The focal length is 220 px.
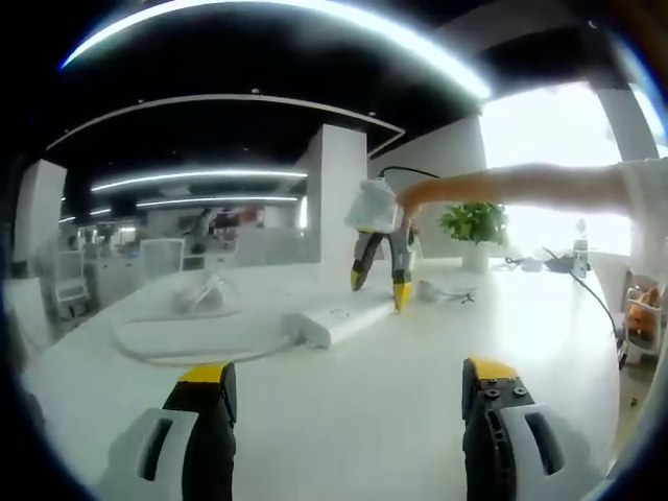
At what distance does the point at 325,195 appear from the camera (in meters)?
2.957

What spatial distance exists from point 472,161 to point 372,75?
61.18 inches

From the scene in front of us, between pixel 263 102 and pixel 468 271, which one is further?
pixel 263 102

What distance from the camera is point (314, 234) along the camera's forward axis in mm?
3158

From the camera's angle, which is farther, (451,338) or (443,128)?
(443,128)

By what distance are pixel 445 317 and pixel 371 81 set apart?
2.795 meters

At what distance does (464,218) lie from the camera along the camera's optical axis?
0.852 meters

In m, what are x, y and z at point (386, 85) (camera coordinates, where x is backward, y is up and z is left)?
(-2.036, 2.118, -0.536)

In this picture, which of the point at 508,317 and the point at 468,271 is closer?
the point at 508,317

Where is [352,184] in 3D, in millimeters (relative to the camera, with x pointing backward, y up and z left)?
(-3099, 1091, -140)

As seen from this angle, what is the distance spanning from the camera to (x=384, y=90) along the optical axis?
2143mm

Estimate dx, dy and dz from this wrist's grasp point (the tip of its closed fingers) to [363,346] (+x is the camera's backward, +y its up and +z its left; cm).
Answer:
(-11.0, -4.7, -2.6)

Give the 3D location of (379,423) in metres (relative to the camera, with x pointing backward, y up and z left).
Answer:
(-0.114, -0.107, -0.024)

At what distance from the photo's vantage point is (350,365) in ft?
0.629

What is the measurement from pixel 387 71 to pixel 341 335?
8.978 ft

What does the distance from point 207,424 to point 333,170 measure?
10.544 feet

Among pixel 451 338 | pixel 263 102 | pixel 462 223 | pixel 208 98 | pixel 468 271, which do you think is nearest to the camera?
pixel 451 338

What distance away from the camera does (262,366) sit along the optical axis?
0.182 metres

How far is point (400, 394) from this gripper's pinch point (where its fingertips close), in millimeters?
75

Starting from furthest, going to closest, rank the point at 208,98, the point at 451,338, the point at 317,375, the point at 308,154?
the point at 308,154, the point at 208,98, the point at 451,338, the point at 317,375

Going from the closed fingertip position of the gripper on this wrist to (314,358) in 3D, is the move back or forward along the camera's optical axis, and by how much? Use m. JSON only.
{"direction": "forward", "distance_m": 0.081}

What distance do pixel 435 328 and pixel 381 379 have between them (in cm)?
13.8

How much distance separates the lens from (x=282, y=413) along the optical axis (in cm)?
12.2

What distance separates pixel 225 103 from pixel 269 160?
188.4cm

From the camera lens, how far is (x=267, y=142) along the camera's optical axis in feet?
10.706

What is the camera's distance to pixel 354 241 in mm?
3159

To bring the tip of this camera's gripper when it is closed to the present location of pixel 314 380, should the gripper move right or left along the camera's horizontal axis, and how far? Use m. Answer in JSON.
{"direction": "left", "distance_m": 0.021}
